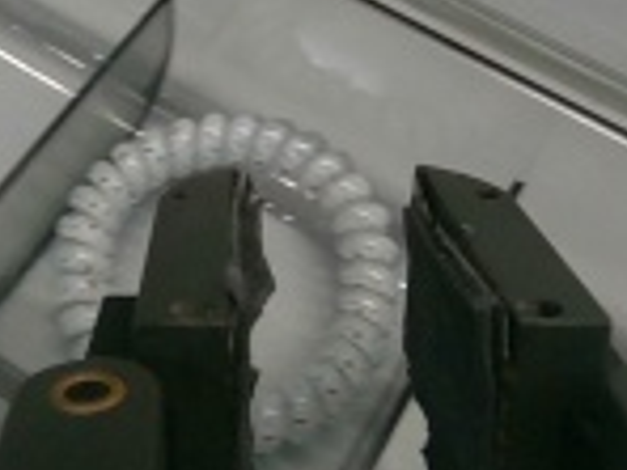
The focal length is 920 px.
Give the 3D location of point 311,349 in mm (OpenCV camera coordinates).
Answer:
(-1, 16, 130)

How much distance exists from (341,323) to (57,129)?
4.8cm

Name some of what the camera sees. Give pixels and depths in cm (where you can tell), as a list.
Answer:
- divider (52,141): 12.6 cm
- white coil hair tie (116,196)

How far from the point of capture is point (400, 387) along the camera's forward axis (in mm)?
134

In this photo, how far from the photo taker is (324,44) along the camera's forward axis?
13.7 centimetres

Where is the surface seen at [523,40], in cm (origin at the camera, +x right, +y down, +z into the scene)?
(2.6, -2.5, 11.8)

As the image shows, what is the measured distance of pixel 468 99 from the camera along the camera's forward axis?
12.7 centimetres

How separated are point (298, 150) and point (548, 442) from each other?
80mm

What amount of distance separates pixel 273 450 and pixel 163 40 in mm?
65

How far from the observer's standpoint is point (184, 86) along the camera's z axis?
0.154 meters

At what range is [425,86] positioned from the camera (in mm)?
131

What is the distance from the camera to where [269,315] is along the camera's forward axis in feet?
0.452

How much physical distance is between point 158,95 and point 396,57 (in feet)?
0.148

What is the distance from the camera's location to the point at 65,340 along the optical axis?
133 millimetres

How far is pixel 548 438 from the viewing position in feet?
0.244
